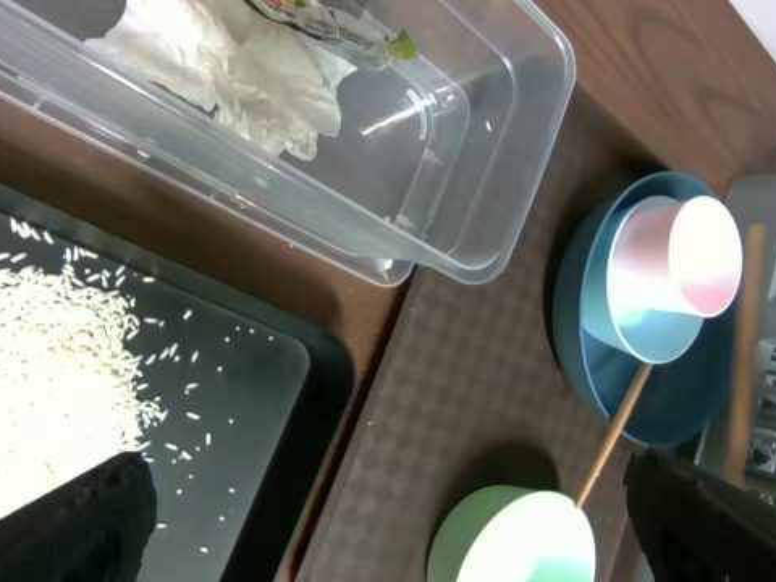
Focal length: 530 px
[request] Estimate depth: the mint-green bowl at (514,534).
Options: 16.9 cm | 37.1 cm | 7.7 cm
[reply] 37.1 cm
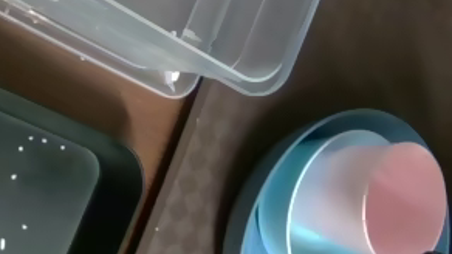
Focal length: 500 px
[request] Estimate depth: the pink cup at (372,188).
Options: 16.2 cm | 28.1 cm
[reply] 28.1 cm
